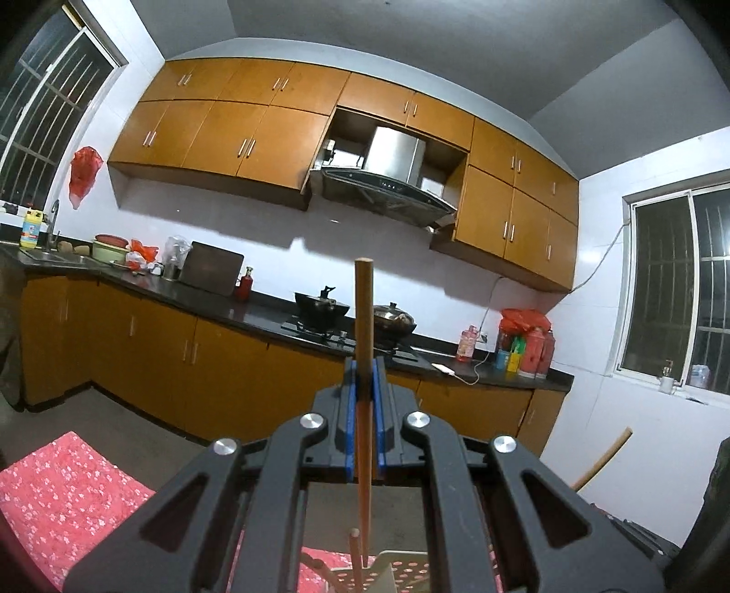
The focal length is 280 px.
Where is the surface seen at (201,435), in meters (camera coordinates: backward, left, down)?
(-1.174, 0.858, 0.729)

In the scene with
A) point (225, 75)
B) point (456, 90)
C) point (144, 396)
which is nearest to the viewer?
point (144, 396)

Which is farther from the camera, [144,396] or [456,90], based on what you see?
[456,90]

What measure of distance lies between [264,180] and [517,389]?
1.882 m

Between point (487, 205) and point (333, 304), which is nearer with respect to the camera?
point (333, 304)

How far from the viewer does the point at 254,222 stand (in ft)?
5.711

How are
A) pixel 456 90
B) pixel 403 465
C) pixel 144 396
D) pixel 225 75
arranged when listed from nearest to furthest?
1. pixel 403 465
2. pixel 144 396
3. pixel 225 75
4. pixel 456 90

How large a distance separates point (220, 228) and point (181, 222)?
33.7 cm

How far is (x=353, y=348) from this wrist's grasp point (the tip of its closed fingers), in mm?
1230

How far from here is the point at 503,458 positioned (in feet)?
0.197

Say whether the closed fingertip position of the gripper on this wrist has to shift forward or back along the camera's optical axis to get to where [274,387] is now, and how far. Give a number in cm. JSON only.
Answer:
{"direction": "forward", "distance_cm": 109.3}

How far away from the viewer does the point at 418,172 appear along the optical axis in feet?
5.176

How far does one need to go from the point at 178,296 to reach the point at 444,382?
145.5 centimetres

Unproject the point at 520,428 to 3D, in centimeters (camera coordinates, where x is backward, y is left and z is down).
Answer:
(-142.5, -98.7, 82.3)

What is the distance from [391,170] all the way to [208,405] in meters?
1.652

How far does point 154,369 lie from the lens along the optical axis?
3.697 ft

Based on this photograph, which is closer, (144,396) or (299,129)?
(144,396)

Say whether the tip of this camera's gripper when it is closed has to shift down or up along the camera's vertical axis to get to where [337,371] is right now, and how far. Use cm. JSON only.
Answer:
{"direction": "down", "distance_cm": 30.9}

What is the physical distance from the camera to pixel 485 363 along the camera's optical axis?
187.6 centimetres

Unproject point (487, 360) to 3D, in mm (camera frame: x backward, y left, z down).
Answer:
(-1954, -940, 474)

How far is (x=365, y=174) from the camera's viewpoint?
4.503ft

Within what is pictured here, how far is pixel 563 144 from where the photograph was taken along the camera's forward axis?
1.574m

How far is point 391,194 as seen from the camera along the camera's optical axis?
1451mm

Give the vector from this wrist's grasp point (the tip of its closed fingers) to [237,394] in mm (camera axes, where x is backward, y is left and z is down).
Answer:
(-1068, 612, 431)

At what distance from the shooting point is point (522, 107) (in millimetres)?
1570

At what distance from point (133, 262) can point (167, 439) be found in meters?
1.176

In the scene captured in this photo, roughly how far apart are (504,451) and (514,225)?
188.9cm
